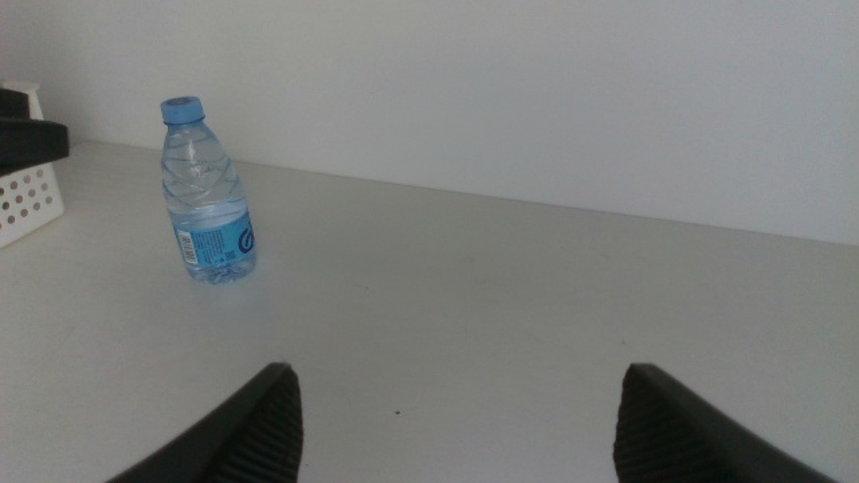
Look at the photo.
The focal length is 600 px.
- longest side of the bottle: 16.6cm
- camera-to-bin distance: 65.0cm
